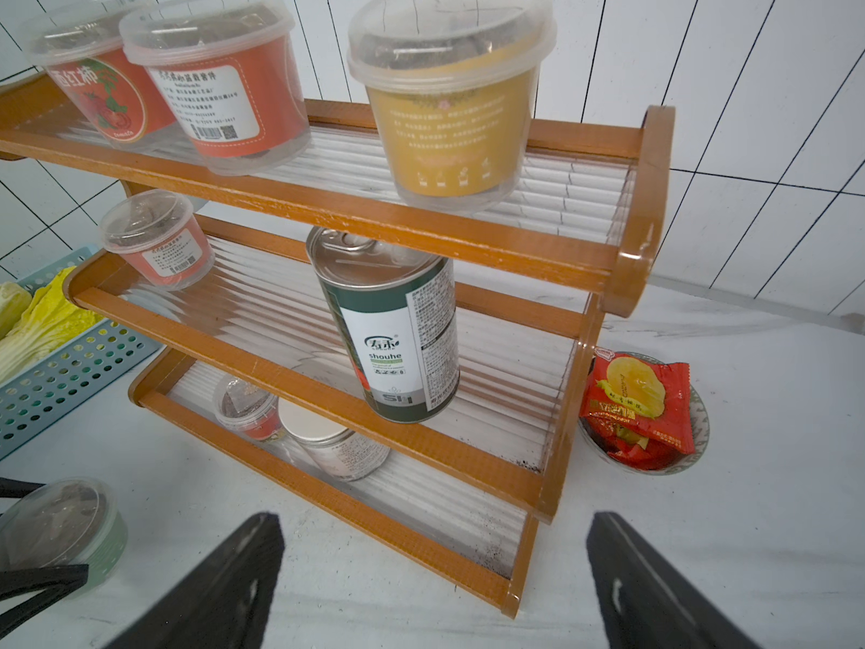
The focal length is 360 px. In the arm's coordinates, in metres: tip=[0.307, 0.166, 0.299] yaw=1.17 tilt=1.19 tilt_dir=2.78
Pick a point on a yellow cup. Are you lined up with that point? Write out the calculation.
Yellow cup: at (452, 106)
Spot straight below the gripper: (465, 627)
Error right in the image: about 0.009 m (as if seen from straight overhead; perspective puts the point's pixel left of the landing spot)
Error up in the image: about 0.115 m
Image right, in the arm's axes = (cos(yaw), sin(yaw)) = (cos(1.17), sin(1.17)) = (0.390, 0.921)
Image up, in the arm's axes = (-sin(yaw), cos(yaw)) = (-0.921, 0.390)
Move = error right * image right + error up * image up = 0.009 * (0.390, 0.921) + 0.115 * (-0.921, 0.390) = (-0.102, 0.053) m
Target = tip + move = (0.307, 0.166) + (-0.102, 0.053) = (0.205, 0.219) m
Distance to move = sqrt((-0.102)^2 + 0.053^2) = 0.115 m
Lined up (within 0.02 m)? 0.115 >= 0.02, so no
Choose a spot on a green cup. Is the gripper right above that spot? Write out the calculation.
Green cup: at (57, 532)
Spot straight below the gripper: (465, 627)
Error right in the image: about -0.312 m
Error up in the image: about 0.045 m
Image right, in the arm's axes = (cos(yaw), sin(yaw)) = (cos(1.17), sin(1.17)) = (0.390, 0.921)
Image up, in the arm's axes = (-sin(yaw), cos(yaw)) = (-0.921, 0.390)
Move = error right * image right + error up * image up = -0.312 * (0.390, 0.921) + 0.045 * (-0.921, 0.390) = (-0.163, -0.270) m
Target = tip + move = (0.307, 0.166) + (-0.163, -0.270) = (0.144, -0.104) m
Distance to move = sqrt((-0.163)^2 + (-0.270)^2) = 0.315 m
Lined up (within 0.02 m)? 0.315 >= 0.02, so no
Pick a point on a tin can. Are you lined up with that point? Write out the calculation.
Tin can: at (391, 330)
Spot straight below the gripper: (465, 627)
Error right in the image: about -0.028 m
Error up in the image: about 0.096 m
Image right, in the arm's axes = (cos(yaw), sin(yaw)) = (cos(1.17), sin(1.17)) = (0.390, 0.921)
Image up, in the arm's axes = (-sin(yaw), cos(yaw)) = (-0.921, 0.390)
Move = error right * image right + error up * image up = -0.028 * (0.390, 0.921) + 0.096 * (-0.921, 0.390) = (-0.099, 0.012) m
Target = tip + move = (0.307, 0.166) + (-0.099, 0.012) = (0.208, 0.178) m
Distance to move = sqrt((-0.099)^2 + 0.012^2) = 0.100 m
Lined up (within 0.02 m)? 0.100 >= 0.02, so no
